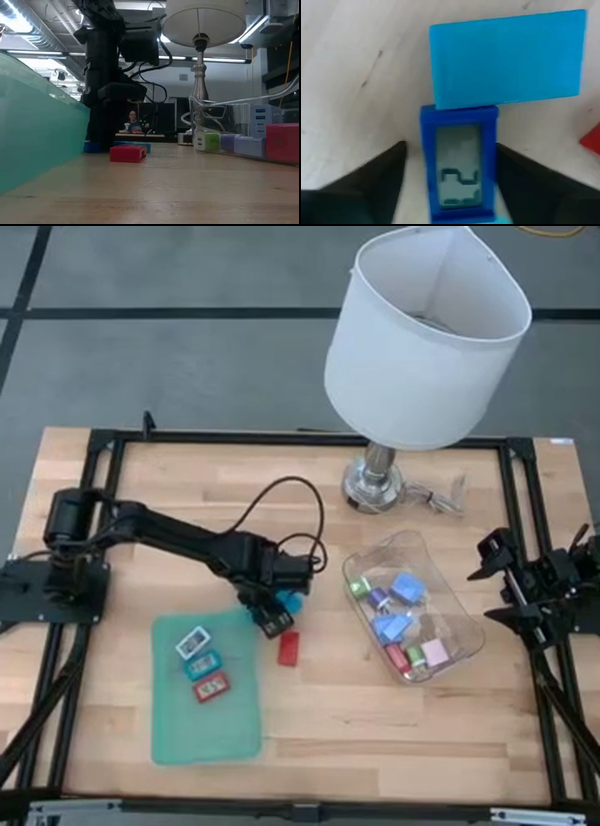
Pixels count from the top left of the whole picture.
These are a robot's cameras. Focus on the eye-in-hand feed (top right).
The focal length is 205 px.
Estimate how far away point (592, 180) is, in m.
0.104
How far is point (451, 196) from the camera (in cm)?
8.5
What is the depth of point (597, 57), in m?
0.083
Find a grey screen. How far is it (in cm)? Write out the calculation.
Pixel: (459, 158)
Opposite edges: (437, 167), (480, 166)
Apparent span = sqrt((480 - 437)**2 + (167 - 166)**2) = 43 px
Actual span ~ 1.8 cm
Depth = focal length * actual span / apparent span = 205 * 1.8 / 43 = 8.6 cm
